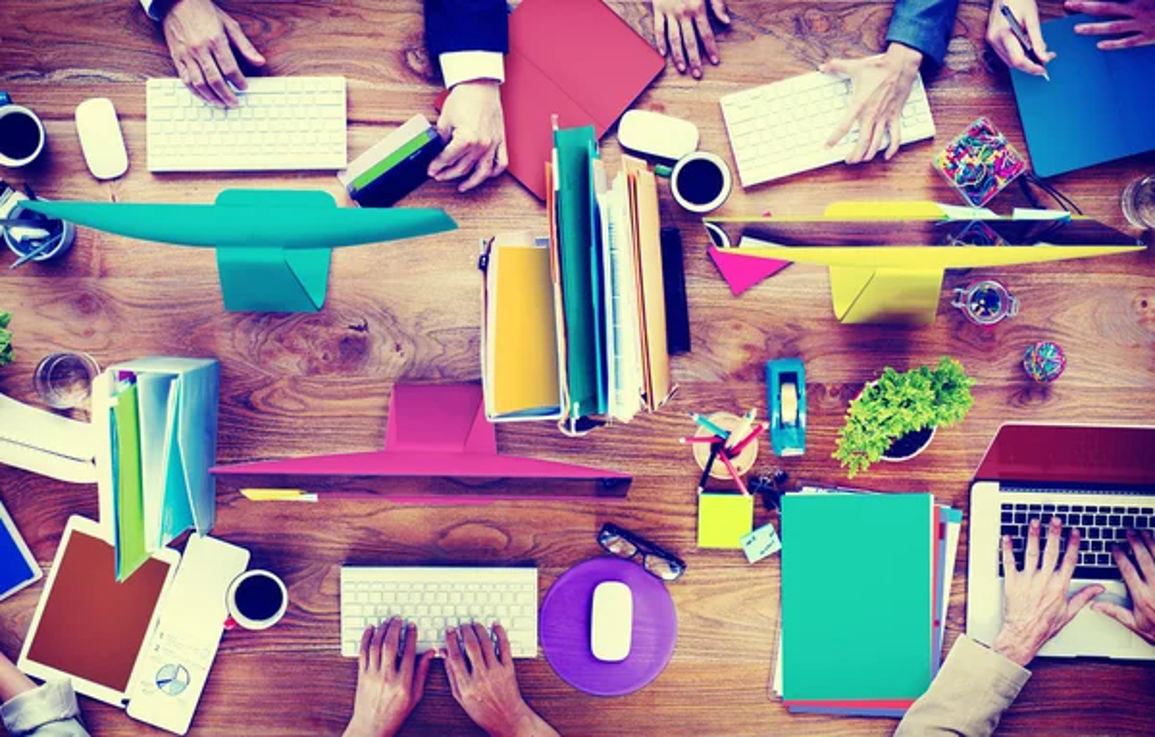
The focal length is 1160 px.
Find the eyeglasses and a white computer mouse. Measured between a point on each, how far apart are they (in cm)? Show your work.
Eyeglasses: at (643, 549), depth ~ 163.1 cm
White computer mouse: at (102, 139), depth ~ 160.3 cm
Offset across the image ~ 94.1 cm
Depth offset = 163.1 - 160.3 = 2.8 cm
Total distance = sqrt(offset across the image**2 + depth offset**2) = sqrt(94.1**2 + 2.8**2) = 94.1 cm
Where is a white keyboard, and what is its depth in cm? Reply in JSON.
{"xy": [803, 126], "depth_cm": 161.2}
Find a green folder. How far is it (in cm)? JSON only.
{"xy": [578, 264], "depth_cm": 135.7}
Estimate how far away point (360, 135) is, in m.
1.62
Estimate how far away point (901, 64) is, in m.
1.59
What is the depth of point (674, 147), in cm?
160.7
